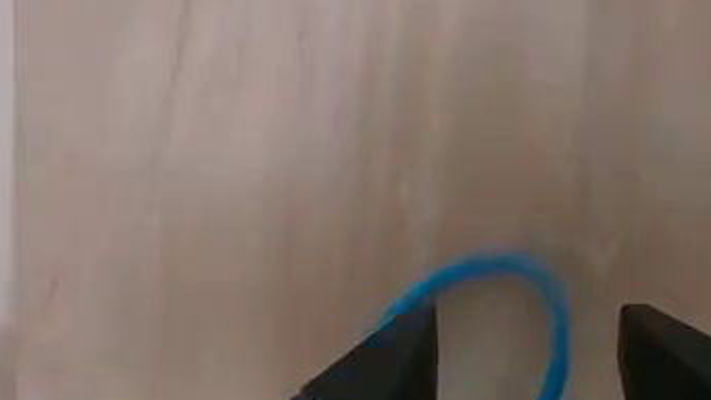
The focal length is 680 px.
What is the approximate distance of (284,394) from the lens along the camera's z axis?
122 mm

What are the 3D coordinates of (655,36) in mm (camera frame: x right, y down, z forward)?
(52, -29, 112)

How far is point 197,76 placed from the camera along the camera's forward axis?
0.12 meters

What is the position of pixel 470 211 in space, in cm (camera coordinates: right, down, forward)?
(2.0, 0.2, 11.7)

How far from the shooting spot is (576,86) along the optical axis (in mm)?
113

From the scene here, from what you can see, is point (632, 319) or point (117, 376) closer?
point (632, 319)

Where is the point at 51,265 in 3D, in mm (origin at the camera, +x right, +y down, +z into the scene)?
(-50, 11, 122)

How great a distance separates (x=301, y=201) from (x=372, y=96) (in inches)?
0.84

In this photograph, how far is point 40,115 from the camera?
11.9 cm

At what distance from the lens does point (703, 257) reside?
11.6cm

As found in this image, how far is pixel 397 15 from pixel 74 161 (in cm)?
5.8

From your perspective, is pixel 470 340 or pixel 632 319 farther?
pixel 470 340

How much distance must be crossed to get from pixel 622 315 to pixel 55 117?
9.8 centimetres

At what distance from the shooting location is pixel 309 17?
0.12 m

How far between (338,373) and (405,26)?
0.200ft

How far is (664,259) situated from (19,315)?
4.41 inches

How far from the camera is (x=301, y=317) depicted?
0.12 metres

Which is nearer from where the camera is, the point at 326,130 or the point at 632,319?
the point at 632,319

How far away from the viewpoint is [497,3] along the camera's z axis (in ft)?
0.37

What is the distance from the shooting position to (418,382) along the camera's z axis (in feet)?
0.28
